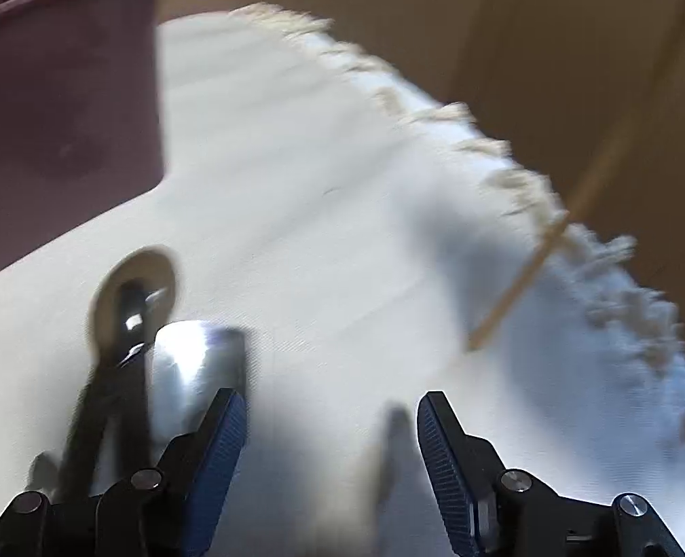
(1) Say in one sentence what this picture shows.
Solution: Two dark gripper fingers reach over a pale cloth with a fringed edge, with utensil-like items on the left and a thin wooden-looking stick on the right.
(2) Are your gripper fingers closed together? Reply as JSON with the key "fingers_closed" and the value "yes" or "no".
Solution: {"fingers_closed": "no"}
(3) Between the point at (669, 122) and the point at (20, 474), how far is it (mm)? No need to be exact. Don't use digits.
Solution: Seven hundred thirty-five millimetres
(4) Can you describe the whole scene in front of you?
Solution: A pale, fringed cloth fills most of the view, with a brown surface beyond its edge. On the left are a spoon-shaped item and a flat, shiny metal piece, below part of a purple container. A thin tan stick crosses the fringe on the right, and your two gripper fingers are at the bottom.
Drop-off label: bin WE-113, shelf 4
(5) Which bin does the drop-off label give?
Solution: The label gives bin WE-113.
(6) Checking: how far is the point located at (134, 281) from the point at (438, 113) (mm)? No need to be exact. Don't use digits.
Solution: One hundred ninety-four millimetres
